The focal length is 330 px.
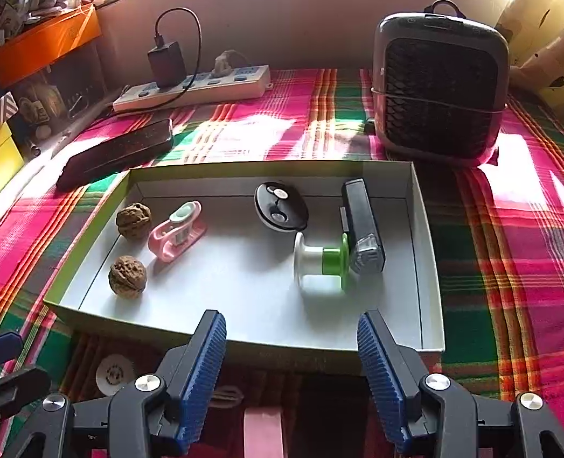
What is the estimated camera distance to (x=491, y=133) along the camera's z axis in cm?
23.1

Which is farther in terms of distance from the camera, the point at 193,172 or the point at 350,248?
the point at 193,172

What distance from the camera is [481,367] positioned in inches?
5.92

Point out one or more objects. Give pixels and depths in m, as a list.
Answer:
- pink clip (265, 452): 0.121 m

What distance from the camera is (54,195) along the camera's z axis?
0.34 metres

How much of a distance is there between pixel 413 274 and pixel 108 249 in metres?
0.23

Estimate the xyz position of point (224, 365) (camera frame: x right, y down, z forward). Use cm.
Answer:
(-3.3, 7.8, 17.7)

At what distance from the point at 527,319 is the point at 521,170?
6.87 inches

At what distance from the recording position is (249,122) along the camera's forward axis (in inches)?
14.86

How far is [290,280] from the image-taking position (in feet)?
0.70

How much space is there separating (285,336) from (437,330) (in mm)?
85

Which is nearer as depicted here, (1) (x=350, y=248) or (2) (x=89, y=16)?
(1) (x=350, y=248)

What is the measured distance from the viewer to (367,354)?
104mm

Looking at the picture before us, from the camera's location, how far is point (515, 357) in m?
0.15

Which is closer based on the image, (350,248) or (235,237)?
(350,248)

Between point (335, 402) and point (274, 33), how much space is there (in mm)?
562

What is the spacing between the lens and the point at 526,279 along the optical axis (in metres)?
0.18

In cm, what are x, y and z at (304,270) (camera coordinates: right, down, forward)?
(1.3, 2.5, 19.4)
